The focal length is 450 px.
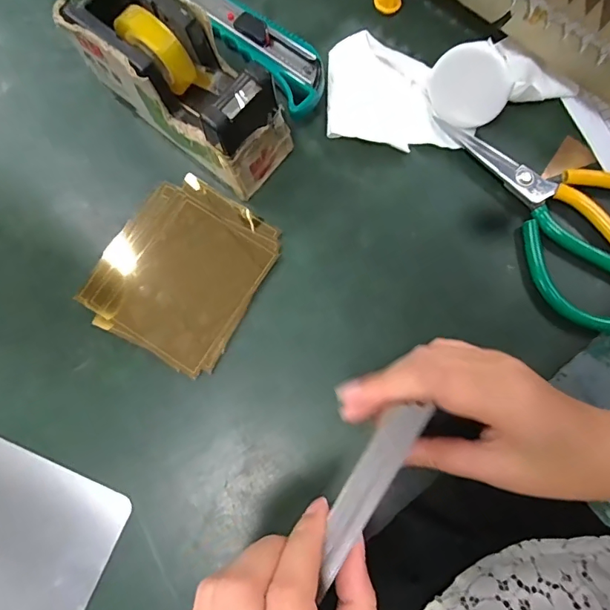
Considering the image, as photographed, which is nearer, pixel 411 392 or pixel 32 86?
pixel 411 392

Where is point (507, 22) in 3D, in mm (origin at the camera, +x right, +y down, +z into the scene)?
(141, -196, 310)

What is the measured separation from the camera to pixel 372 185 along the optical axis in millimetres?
317

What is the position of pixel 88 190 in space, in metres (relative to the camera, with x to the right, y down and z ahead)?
(-0.157, -0.083, 0.328)

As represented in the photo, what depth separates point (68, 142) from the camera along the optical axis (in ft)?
1.095

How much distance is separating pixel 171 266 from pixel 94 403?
0.333 feet

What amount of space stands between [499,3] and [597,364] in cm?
85.4

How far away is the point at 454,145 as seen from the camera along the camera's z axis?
1.044 feet

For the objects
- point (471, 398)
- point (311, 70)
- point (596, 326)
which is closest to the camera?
point (471, 398)

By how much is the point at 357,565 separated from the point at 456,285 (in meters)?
0.185

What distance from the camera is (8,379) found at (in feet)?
0.966

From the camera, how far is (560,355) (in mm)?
289

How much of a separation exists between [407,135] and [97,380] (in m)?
0.271

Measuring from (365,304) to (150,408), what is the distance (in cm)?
15.5

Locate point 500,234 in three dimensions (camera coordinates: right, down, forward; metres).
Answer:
(0.135, -0.049, 0.307)

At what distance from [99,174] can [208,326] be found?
0.144 m

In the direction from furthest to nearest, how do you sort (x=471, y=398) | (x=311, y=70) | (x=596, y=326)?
(x=311, y=70) > (x=596, y=326) > (x=471, y=398)

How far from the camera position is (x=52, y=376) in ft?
0.969

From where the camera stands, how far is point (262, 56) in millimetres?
321

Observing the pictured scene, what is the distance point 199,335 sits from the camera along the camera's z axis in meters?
0.296

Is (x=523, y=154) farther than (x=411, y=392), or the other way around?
(x=523, y=154)

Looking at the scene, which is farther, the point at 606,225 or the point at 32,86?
the point at 32,86

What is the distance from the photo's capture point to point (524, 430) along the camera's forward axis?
21.6 centimetres
